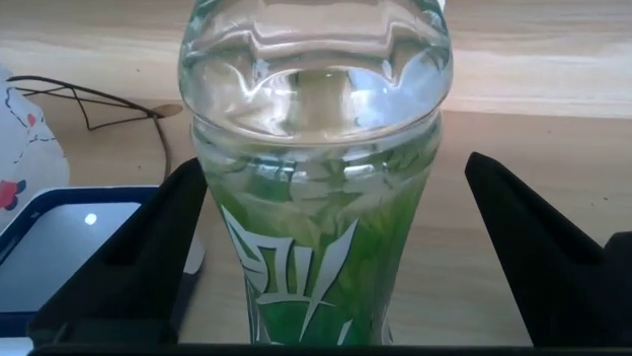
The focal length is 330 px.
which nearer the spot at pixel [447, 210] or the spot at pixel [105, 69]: the spot at pixel [447, 210]
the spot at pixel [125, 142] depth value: 41.5 cm
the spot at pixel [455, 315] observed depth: 21.6 cm
